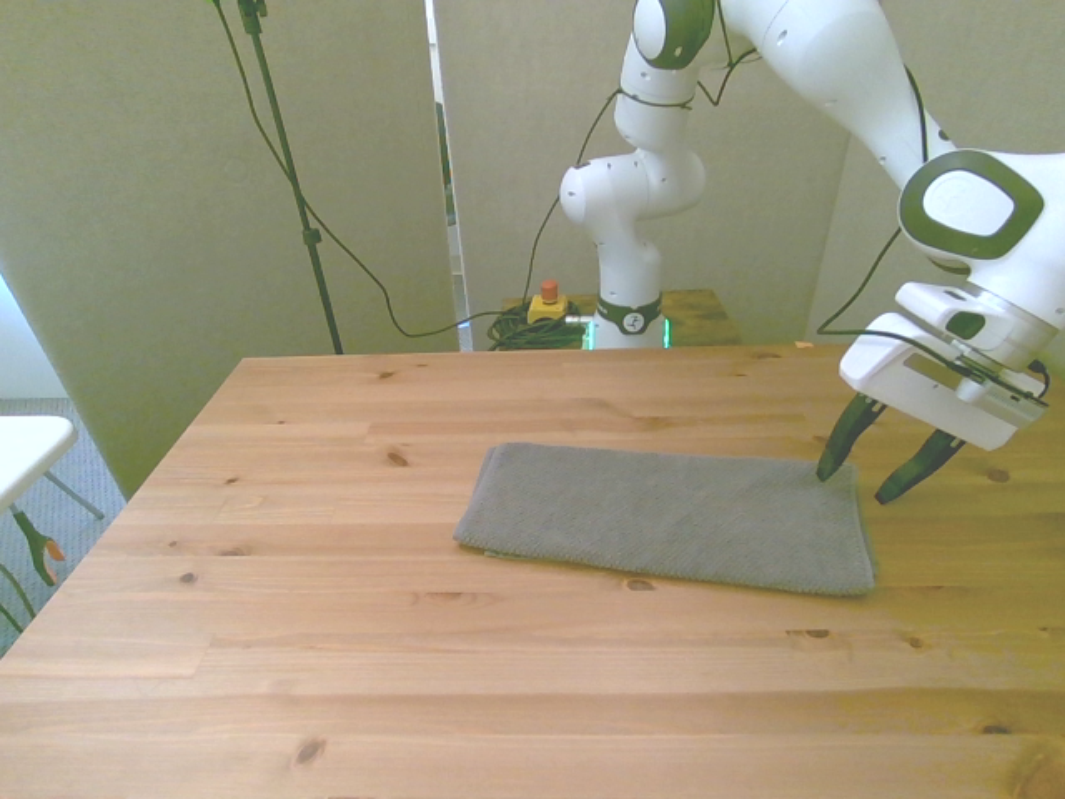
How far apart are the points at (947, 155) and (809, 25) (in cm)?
18.9
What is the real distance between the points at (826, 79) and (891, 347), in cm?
29.4
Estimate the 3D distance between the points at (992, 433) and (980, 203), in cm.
22.6
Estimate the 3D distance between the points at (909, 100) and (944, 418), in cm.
33.8
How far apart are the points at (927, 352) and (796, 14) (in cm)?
35.8
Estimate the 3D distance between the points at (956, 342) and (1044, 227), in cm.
11.1
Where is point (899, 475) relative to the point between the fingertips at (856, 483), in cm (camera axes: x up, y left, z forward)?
0.8, -4.7, 0.4
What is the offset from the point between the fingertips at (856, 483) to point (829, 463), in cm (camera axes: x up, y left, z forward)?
2.3, 3.8, -2.3
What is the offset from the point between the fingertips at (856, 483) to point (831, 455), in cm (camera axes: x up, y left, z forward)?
3.1, 3.6, -2.3
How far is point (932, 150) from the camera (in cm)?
68.8
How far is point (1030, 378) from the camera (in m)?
0.63
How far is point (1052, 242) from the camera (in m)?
0.54
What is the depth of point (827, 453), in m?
0.66
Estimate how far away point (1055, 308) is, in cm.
54.9
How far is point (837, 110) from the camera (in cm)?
70.3
